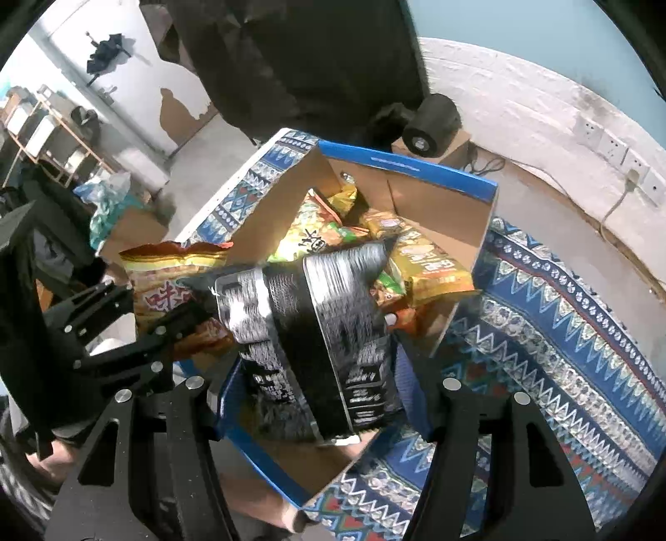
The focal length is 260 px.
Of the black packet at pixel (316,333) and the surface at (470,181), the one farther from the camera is the surface at (470,181).
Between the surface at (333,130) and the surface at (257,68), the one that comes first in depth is the surface at (257,68).
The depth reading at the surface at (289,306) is 9.2 centimetres.
